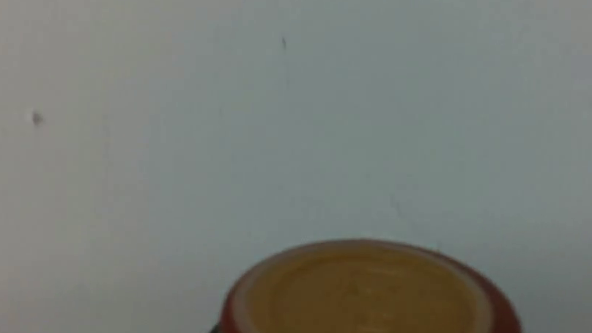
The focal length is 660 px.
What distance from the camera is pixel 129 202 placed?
25.3 cm

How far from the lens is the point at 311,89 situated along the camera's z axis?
0.783 feet

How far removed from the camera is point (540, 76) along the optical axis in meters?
0.24

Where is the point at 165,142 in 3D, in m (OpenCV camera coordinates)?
(-0.047, -0.009, 0.244)

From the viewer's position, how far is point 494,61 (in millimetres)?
240

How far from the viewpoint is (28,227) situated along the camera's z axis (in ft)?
0.83

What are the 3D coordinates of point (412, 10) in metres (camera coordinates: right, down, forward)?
(0.041, -0.055, 0.230)

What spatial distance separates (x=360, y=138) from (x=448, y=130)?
3.4 centimetres

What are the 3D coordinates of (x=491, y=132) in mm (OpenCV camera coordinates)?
(76, -13, 251)

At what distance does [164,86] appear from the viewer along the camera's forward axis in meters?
0.23

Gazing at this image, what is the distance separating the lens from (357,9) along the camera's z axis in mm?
229

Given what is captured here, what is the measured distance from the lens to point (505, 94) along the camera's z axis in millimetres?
245

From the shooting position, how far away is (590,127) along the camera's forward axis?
25.3cm
